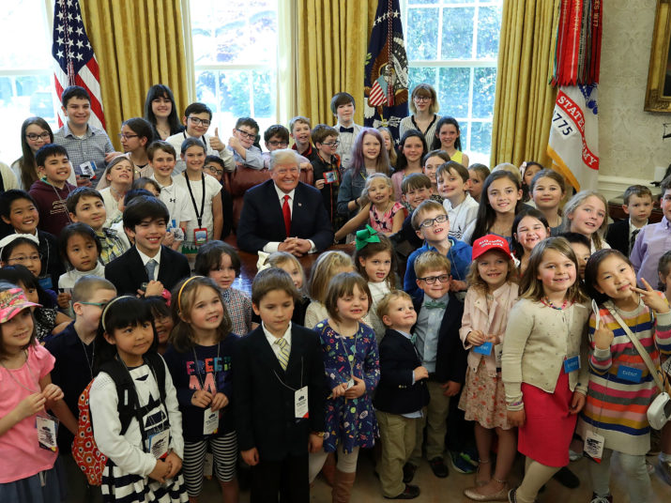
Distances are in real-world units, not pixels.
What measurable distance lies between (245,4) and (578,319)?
5.66m

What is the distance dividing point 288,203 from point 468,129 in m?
3.88

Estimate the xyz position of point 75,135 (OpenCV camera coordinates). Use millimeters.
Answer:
(-1999, -891, 4653)

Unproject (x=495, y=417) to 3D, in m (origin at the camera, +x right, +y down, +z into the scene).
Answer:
(0.75, 0.78, 2.89)

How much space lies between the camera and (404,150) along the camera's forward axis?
15.3ft

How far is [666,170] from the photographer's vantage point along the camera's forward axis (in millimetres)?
5712

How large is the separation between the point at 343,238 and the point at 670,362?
232 centimetres

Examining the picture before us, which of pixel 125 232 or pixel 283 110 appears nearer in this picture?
pixel 125 232

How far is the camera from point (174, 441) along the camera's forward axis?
238 cm

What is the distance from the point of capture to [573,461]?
3238 millimetres

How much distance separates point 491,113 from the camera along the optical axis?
6.99 metres

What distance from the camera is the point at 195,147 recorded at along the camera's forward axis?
4023 millimetres

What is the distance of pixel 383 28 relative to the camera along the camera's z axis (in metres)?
6.45

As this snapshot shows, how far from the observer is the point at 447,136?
4966 mm

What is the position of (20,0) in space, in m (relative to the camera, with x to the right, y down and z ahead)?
(-3.28, -2.61, 6.28)

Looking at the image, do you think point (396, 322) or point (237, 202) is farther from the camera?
point (237, 202)

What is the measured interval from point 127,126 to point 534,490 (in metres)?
3.48

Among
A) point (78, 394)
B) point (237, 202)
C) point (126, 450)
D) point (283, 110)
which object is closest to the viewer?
point (126, 450)

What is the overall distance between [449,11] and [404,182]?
367 centimetres

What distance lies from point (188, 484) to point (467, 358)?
141 centimetres

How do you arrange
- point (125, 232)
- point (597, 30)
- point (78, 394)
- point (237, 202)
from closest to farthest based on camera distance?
1. point (78, 394)
2. point (125, 232)
3. point (237, 202)
4. point (597, 30)

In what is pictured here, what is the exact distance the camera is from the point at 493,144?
665 centimetres

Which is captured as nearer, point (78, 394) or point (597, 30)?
point (78, 394)
